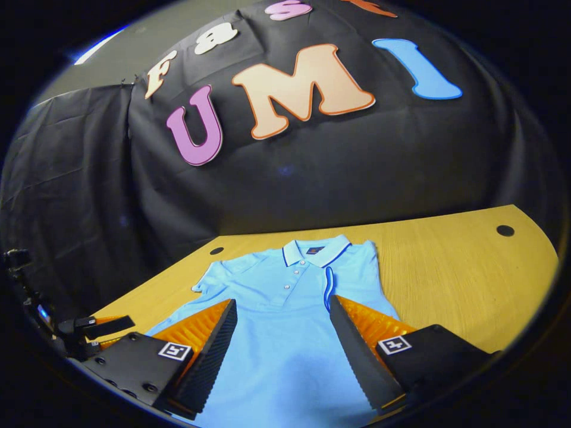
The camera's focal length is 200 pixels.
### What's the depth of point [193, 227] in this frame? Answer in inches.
29.0 inches

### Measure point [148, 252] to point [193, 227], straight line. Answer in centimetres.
36.5 centimetres

